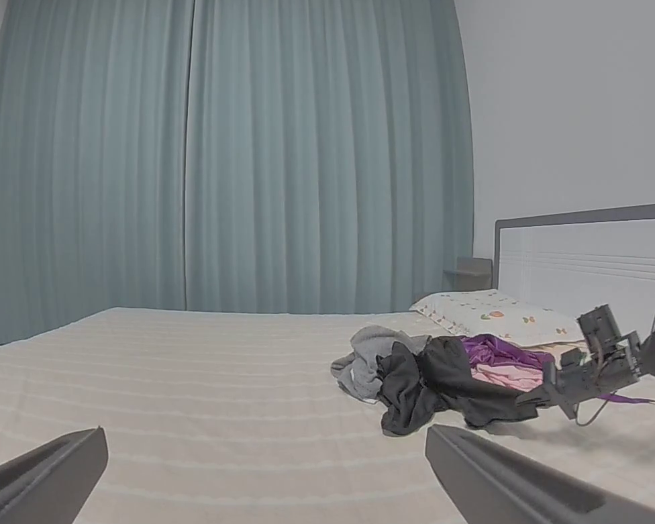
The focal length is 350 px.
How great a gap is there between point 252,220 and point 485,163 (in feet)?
4.428

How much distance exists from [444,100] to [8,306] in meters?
3.185

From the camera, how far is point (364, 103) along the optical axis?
76.16 inches

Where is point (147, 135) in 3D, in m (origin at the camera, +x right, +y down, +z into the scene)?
(-1.045, -0.764, 1.811)

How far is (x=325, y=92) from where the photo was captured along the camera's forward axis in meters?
1.908

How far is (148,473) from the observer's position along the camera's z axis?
40.5 cm

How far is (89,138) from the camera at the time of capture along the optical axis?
1.771 m

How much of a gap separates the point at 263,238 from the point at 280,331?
2.447 ft

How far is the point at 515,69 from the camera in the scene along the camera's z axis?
1.488 metres

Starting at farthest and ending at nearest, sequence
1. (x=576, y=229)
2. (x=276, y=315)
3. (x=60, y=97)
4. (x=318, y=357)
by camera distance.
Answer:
1. (x=60, y=97)
2. (x=276, y=315)
3. (x=576, y=229)
4. (x=318, y=357)

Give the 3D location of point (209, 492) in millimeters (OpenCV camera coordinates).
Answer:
(-147, 309, 392)

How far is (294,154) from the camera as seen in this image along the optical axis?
1908 millimetres

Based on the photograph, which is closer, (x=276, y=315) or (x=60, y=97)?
(x=276, y=315)

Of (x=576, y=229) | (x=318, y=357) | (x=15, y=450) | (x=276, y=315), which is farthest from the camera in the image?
(x=276, y=315)

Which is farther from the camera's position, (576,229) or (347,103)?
(347,103)

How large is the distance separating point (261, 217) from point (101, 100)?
50.68 inches

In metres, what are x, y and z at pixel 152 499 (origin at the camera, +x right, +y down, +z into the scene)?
(-0.214, 0.309, 0.354)

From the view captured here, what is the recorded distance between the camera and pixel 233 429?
0.562 m

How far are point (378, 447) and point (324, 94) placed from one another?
1.868m

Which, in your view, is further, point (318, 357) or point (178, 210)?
point (178, 210)

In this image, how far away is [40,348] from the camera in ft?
2.768

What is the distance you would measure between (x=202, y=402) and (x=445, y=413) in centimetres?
48.5

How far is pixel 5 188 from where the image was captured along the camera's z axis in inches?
67.79
